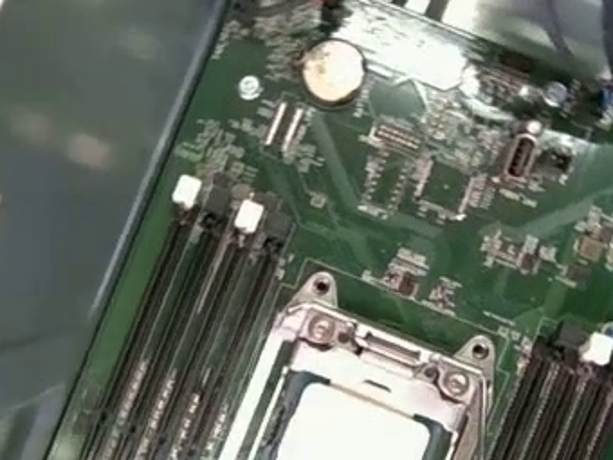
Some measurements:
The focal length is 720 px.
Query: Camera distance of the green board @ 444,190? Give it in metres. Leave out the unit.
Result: 0.236
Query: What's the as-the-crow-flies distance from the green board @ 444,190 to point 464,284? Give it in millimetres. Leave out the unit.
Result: 31
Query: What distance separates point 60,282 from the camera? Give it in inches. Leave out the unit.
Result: 7.3
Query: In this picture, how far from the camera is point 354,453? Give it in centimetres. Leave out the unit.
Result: 22.4
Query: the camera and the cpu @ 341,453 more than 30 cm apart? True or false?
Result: false
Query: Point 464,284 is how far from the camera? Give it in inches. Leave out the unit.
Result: 9.3
